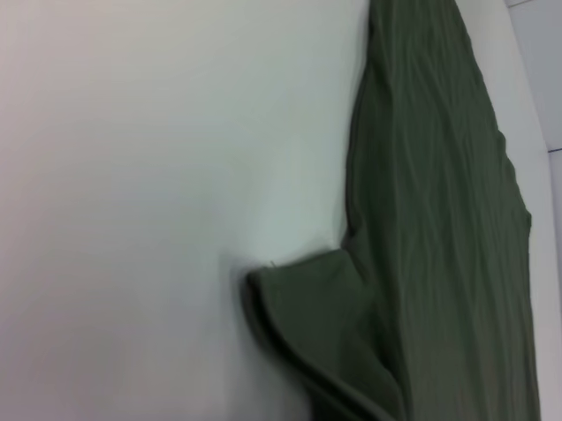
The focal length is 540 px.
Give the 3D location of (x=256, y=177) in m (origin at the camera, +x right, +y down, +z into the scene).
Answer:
(-0.009, -0.013, 0.210)

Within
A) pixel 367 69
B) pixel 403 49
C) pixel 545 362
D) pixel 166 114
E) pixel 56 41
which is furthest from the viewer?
pixel 545 362

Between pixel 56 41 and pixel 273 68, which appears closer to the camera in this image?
pixel 56 41

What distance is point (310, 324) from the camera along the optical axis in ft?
0.72

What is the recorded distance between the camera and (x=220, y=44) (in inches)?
8.02

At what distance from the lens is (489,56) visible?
2.344ft

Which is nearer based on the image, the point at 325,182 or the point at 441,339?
the point at 325,182

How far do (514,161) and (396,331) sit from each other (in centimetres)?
58.4

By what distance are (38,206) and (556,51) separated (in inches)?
43.47

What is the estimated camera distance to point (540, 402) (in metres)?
0.62

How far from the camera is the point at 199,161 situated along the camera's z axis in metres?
0.18

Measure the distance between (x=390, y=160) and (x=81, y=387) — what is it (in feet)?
0.69

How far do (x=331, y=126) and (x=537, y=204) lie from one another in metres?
0.76

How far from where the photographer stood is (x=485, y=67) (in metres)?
0.68

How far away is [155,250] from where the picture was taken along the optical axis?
0.16 metres

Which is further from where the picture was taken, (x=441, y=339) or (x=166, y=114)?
(x=441, y=339)

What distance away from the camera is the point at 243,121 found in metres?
0.21

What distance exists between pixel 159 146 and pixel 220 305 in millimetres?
56

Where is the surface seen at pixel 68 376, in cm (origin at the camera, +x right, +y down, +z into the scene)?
(-5.0, 3.9, 12.7)

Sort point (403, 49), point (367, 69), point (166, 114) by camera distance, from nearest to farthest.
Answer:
point (166, 114) → point (367, 69) → point (403, 49)

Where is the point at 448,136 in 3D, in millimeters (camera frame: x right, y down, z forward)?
(144, -64, 468)

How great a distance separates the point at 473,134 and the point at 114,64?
1.522 feet

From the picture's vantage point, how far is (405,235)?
1.116 feet
